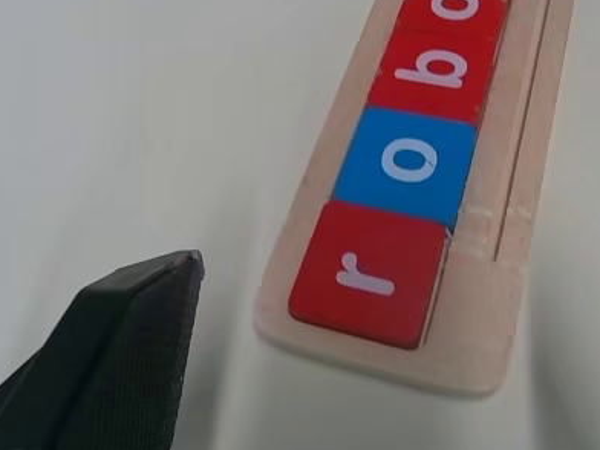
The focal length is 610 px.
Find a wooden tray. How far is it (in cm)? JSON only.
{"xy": [463, 354], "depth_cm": 13.1}
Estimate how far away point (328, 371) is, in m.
0.137
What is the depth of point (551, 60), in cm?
17.1
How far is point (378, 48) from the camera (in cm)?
17.6
